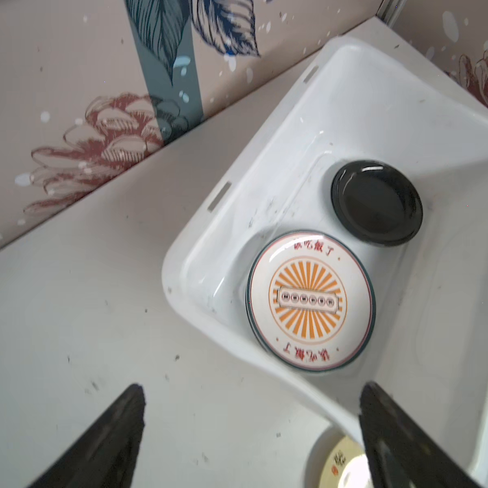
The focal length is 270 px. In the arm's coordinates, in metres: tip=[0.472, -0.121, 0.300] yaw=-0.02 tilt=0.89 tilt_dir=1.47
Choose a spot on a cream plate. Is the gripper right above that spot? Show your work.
Cream plate: at (309, 292)
Where the gripper would land: (225, 376)
Offset right in the image ≈ 0.114 m
Offset up in the image ≈ 0.100 m
Image right, in the arm's axes = (cos(yaw), sin(yaw)) = (cos(-0.02), sin(-0.02)) = (1.000, -0.020)
Image up, in the arm's axes = (-sin(yaw), cos(yaw)) = (0.020, 1.000)
Move = offset right × image right + offset up × image up = 0.114 × (1.000, -0.020) + 0.100 × (0.020, 1.000) = (0.116, 0.098) m
Target = tip + move = (0.472, -0.121) + (0.116, 0.098) = (0.588, -0.023) m
Distance to move = √(0.116² + 0.098²) = 0.152 m
Lined up (within 0.02 m)? 0.152 ≥ 0.02, so no
